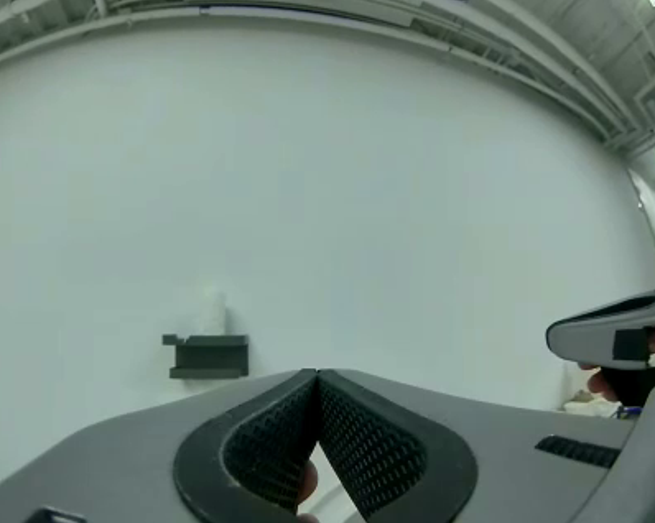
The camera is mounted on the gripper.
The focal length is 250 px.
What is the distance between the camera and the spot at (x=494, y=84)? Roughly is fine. Around 54 in.
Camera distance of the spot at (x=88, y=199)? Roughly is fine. Around 21 in.
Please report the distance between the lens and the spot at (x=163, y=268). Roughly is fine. Around 21 in.
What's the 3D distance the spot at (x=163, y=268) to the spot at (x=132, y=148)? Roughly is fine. Around 17 in.
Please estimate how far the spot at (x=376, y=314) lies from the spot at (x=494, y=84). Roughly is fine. Around 76 in.
